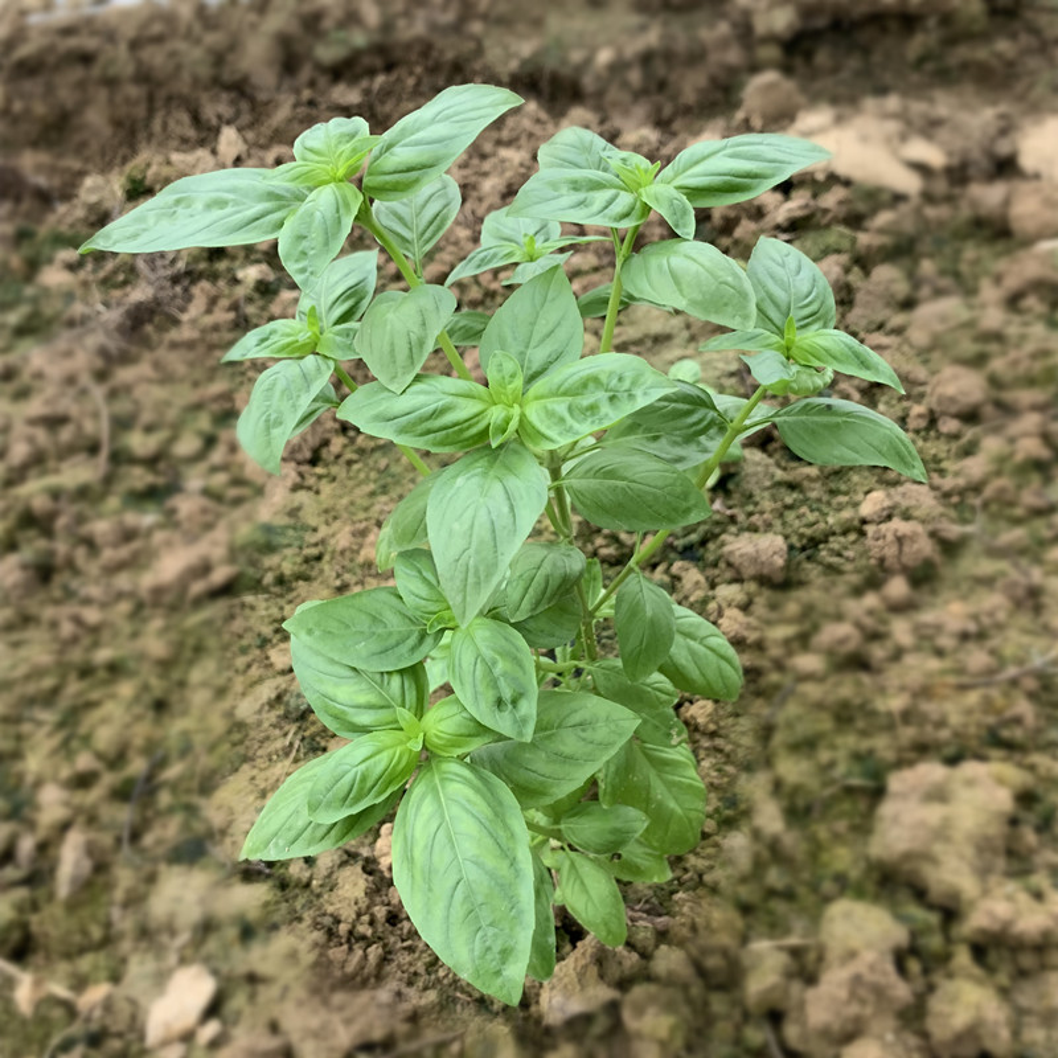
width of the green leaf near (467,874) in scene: 1.4 in
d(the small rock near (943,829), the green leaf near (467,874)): 9.5 in
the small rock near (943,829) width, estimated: 2.0 in
